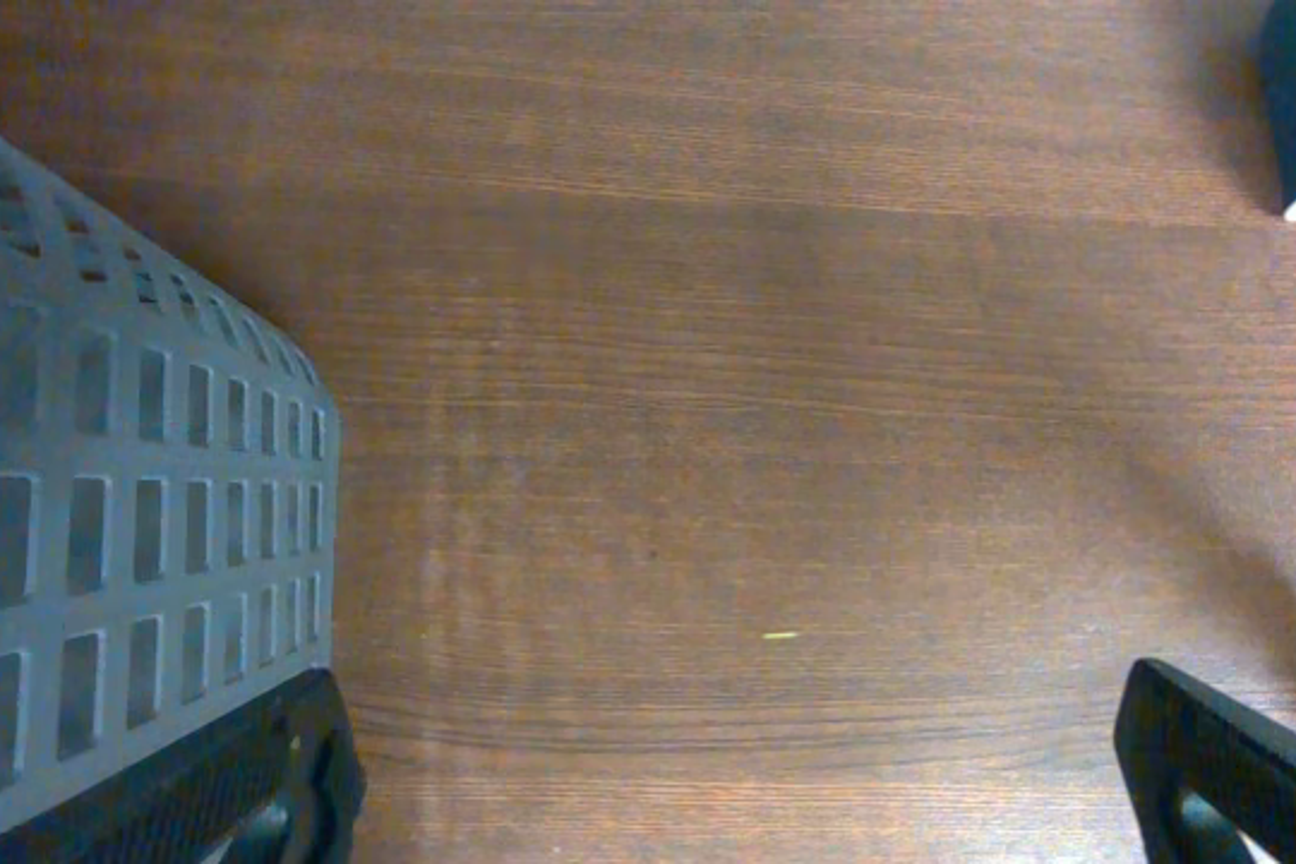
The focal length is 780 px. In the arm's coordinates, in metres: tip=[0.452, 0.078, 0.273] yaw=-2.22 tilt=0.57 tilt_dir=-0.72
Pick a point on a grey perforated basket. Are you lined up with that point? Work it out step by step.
Grey perforated basket: pixel (152, 411)
Where the gripper would land: (712, 569)
Offset right in the image ≈ -0.149 m
Offset up in the image ≈ 0.049 m
Image right, in the arm's axes = (cos(yaw), sin(yaw)) = (cos(-2.22), sin(-2.22)) = (-0.605, -0.797)
Image up, in the arm's axes = (-sin(yaw), cos(yaw)) = (0.797, -0.605)
Move = offset right × image right + offset up × image up = -0.149 × (-0.605, -0.797) + 0.049 × (0.797, -0.605) = (0.129, 0.089) m
Goal = tip + move = (0.452, 0.078) + (0.129, 0.089) = (0.581, 0.167) m
Distance to move = √(0.129² + 0.089²) = 0.157 m
Lined up (within 0.02 m)? 0.157 ≥ 0.02, so no
